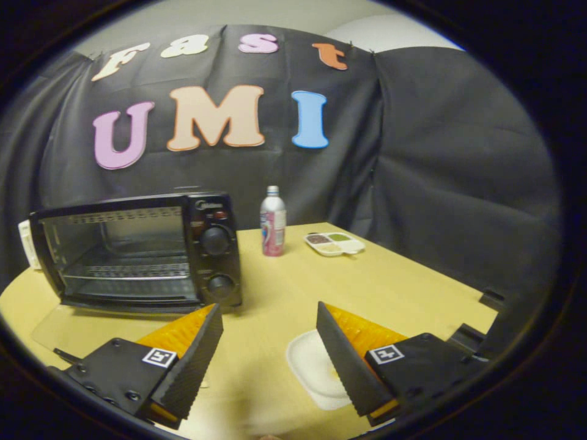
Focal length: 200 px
Input: Which of these is closer to the viewer: the spot at 381,288 or the spot at 110,205?
Output: the spot at 110,205
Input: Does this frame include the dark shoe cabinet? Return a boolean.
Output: false
Input: depth check: the spot at 301,129 vs the spot at 372,261, which is farther
Output: the spot at 301,129
Input: So how far away from us is the table @ 397,287 in this picture? Round it. Say it as you would aloud.
Output: fourteen inches
